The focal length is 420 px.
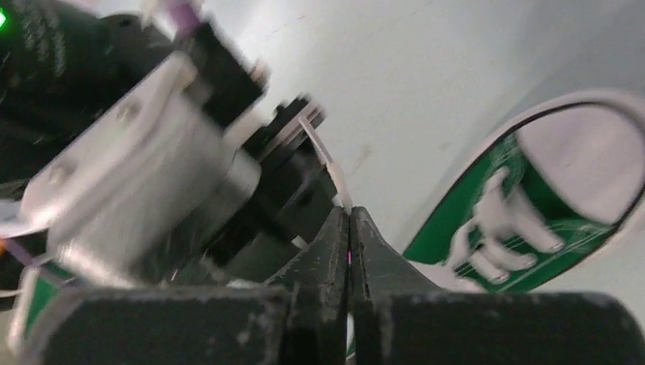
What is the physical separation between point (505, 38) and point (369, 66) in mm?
109

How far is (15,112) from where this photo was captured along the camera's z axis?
13.8 cm

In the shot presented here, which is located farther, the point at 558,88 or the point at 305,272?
the point at 558,88

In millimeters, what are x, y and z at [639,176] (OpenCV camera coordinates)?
(157, -3, 194)

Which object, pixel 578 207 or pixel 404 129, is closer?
pixel 578 207

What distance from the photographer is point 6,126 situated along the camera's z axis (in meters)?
0.140

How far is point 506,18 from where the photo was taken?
0.845 ft

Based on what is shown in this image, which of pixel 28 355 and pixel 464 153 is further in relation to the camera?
pixel 464 153

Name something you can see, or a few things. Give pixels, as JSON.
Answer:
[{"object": "thin lace strand", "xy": [324, 155]}]

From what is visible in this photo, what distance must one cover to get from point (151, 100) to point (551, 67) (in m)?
0.241

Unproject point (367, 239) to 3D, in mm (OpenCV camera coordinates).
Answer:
(12, 14, 107)

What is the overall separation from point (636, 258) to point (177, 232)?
0.845 ft

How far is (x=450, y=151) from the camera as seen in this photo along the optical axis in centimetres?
29.9

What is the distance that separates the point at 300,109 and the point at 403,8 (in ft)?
0.635

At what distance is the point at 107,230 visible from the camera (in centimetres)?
8.8

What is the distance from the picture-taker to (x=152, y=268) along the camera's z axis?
0.315ft

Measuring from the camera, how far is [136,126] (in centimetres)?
9.1

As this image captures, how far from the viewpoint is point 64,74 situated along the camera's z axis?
0.147 meters
